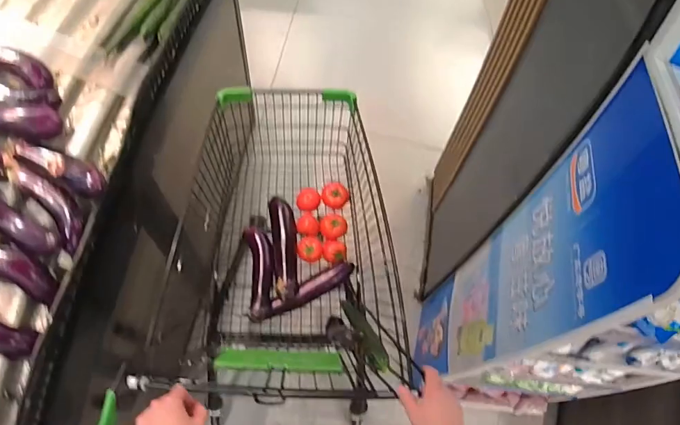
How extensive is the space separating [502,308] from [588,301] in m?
0.299

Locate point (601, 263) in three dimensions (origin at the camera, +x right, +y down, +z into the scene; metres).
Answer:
(0.376, 0.061, 0.521)

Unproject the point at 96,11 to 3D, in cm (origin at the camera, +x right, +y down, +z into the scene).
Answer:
(-56.2, -51.3, 84.2)

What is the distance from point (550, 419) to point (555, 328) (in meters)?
1.066

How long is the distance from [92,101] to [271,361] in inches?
26.50

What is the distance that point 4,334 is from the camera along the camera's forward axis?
1.728 feet

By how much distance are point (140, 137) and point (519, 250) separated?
0.814 m

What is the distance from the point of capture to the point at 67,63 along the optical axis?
0.767 meters

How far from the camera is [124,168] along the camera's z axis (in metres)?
0.771

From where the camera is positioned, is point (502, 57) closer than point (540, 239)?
No

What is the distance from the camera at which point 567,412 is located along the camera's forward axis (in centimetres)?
132.9

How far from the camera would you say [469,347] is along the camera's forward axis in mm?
967

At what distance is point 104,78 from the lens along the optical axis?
815 mm

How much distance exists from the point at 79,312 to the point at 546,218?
0.888m

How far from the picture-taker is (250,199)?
1.229 m

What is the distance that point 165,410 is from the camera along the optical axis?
52.7 cm

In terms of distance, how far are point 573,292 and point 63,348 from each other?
879 millimetres

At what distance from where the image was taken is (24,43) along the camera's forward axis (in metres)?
0.720

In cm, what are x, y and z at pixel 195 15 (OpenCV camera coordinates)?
(-35.6, -52.9, 100.1)
